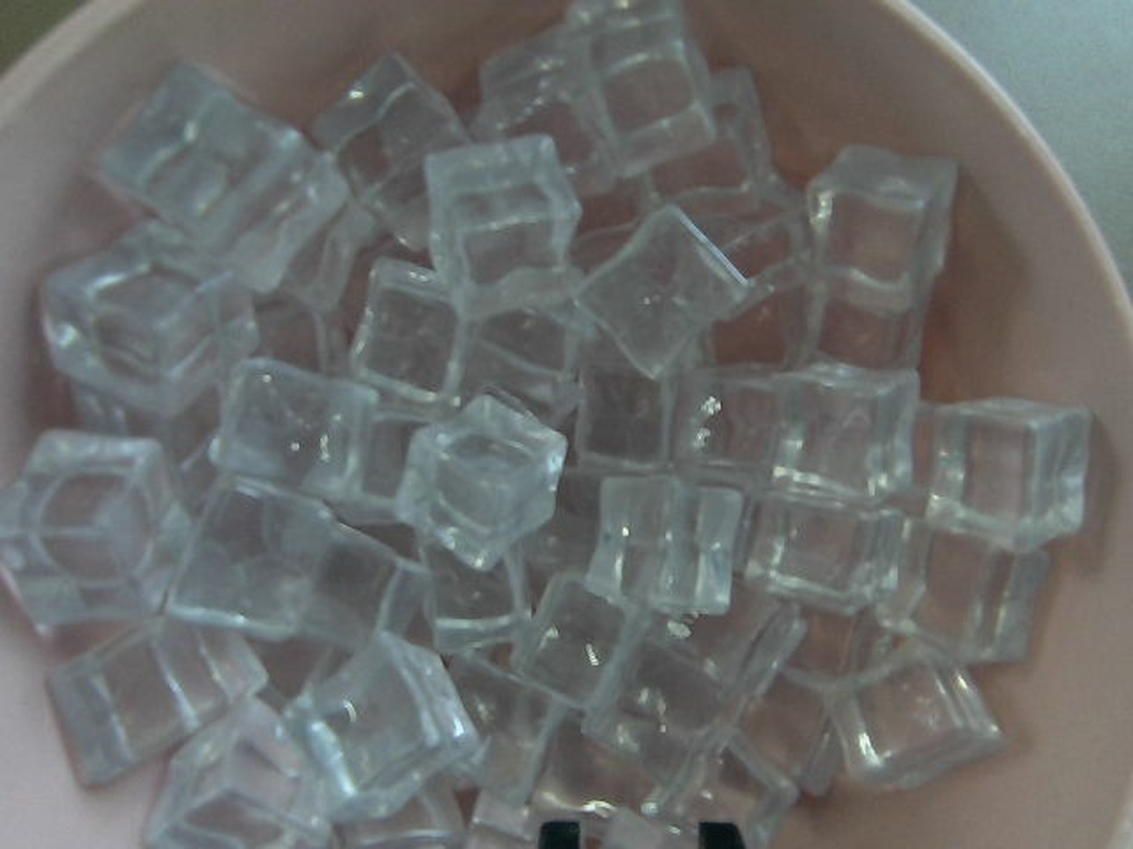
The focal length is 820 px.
width of the ice at [131, 697]	0.020 metres.
the ice at [131, 697] range from camera	0.134 metres.
